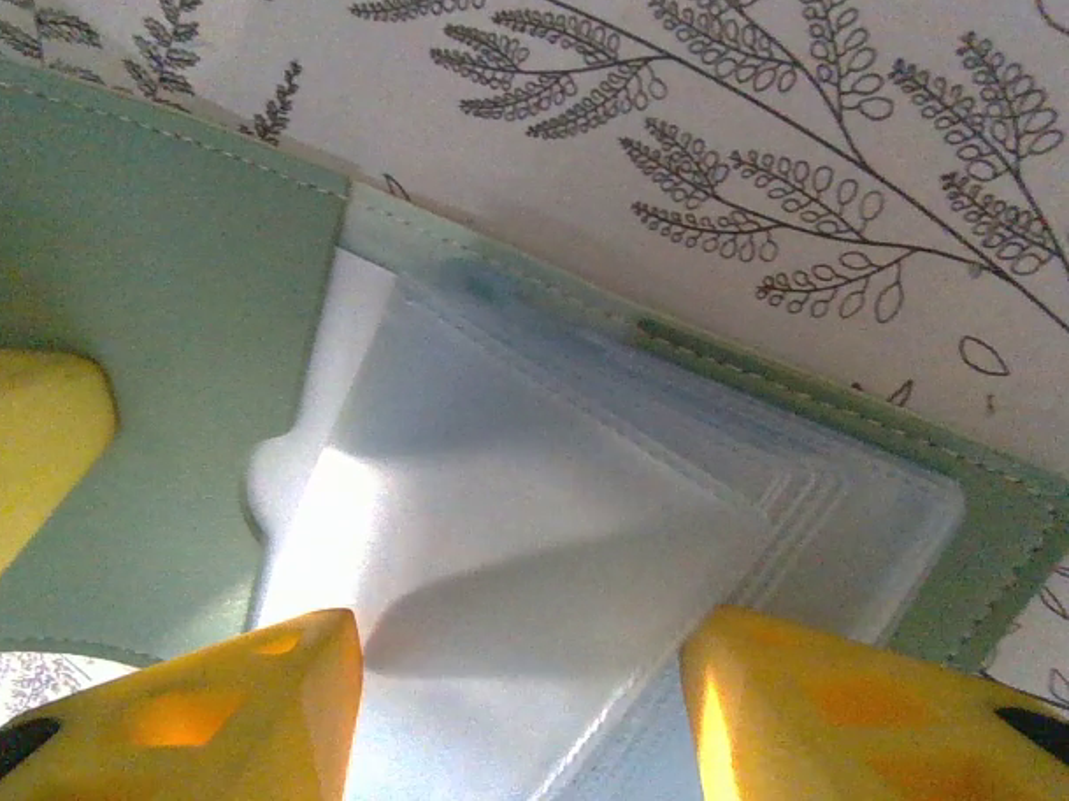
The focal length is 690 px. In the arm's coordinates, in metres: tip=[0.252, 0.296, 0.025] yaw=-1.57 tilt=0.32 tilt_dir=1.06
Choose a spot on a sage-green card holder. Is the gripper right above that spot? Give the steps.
Sage-green card holder: at (127, 234)
Where the gripper would land: (530, 618)
Error right in the image ≈ -0.064 m
Error up in the image ≈ 0.053 m
Image right, in the arm's axes = (cos(yaw), sin(yaw)) = (cos(-1.57), sin(-1.57)) = (0.001, -1.000)
Image up, in the arm's axes = (-sin(yaw), cos(yaw)) = (1.000, 0.001)
Move = error right × image right + error up × image up = -0.064 × (0.001, -1.000) + 0.053 × (1.000, 0.001) = (0.053, 0.064) m
Goal = tip + move = (0.252, 0.296) + (0.053, 0.064) = (0.305, 0.360) m
Distance to move = √(0.053² + 0.064²) = 0.083 m
Lined up (within 0.02 m)? 0.083 ≥ 0.02, so no
